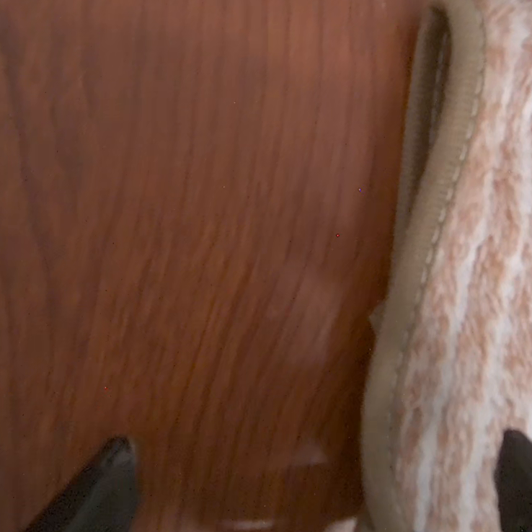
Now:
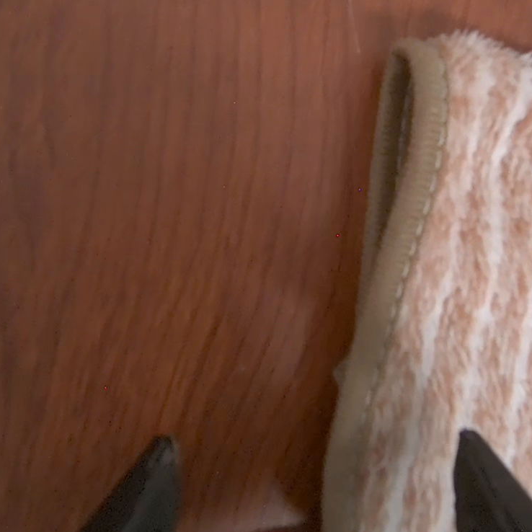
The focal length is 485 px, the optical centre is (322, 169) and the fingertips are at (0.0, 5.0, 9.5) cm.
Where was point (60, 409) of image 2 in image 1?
[102, 348]
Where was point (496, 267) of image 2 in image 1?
[527, 217]
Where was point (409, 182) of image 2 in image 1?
[447, 128]
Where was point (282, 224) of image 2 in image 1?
[310, 178]
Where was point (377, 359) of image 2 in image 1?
[414, 302]
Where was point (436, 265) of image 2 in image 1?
[471, 212]
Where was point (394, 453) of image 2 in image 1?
[429, 393]
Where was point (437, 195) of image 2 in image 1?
[473, 142]
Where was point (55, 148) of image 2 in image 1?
[94, 97]
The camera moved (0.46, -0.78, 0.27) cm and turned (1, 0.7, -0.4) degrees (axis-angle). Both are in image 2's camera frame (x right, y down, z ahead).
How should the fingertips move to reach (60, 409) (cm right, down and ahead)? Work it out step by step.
Same point in image 1: (102, 348)
Lens distortion: small
With the camera's turn undone = (102, 348) rotated by (-1, -0.7, 0.4) degrees = (92, 357)
Shift in y = 357 − 409 = -52 px
Pixels from centre = 357 − 169 = 188 px
Depth = (focal length × move down − pixels from centre × move ahead) / shift = (485 × (-0.78) − 188 × 0.27) / (-52) = (-378.3 − 50.76) / (-52) = -429.06 / (-52) = 8.3 cm
Right of the camera ≈ -4.4 cm
Down from the camera ≈ 3.8 cm
Offset = (right, down, depth) − fingertips = (-4.4, 3.8, 8.3) − (0.0, 5.0, 9.5) = (-4.4, -1.2, -1.2) cm
Between the fingers? maybe
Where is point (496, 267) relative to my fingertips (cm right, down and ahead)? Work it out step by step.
Same point in image 1: (527, 217)
Lens distortion: small, but non-square pixels can throw off triangulation
Depth ≈ 10.3 cm
Right of the camera ≈ 3.7 cm
Down from the camera ≈ 1.9 cm
Offset = (right, down, depth) − fingertips = (3.7, 1.9, 10.3) − (0.0, 5.0, 9.5) = (3.7, -3.1, 0.8) cm
Between the fingers? no
